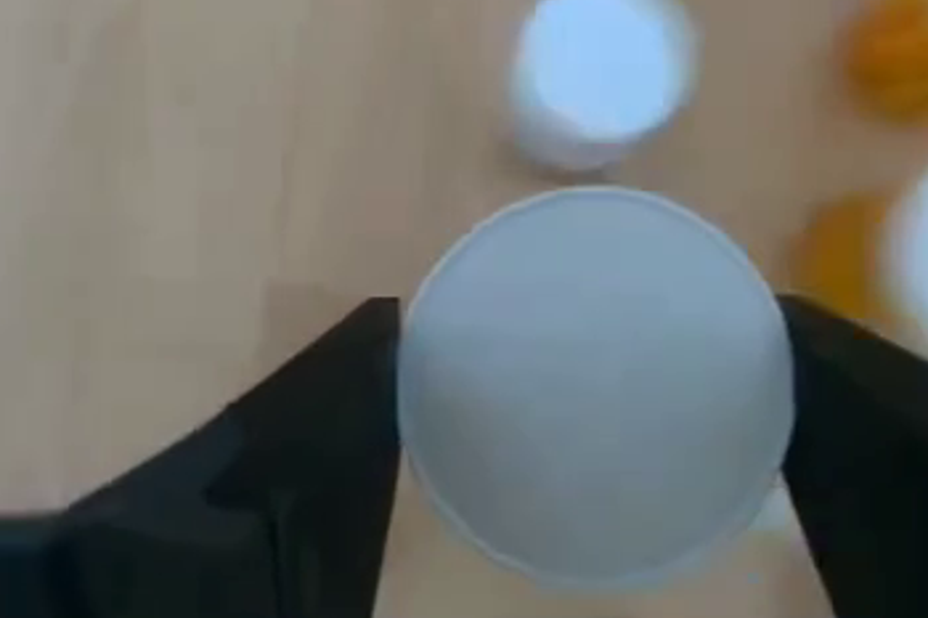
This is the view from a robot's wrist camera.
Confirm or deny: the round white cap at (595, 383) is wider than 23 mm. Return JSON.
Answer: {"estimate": true}
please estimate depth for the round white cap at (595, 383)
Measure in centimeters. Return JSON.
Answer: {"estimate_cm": 8.8}
